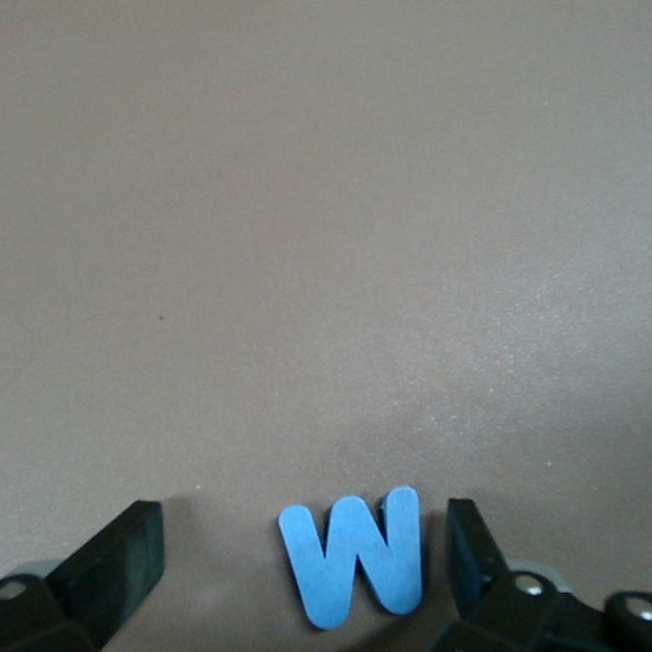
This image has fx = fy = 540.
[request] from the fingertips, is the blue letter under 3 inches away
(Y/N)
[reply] Y.
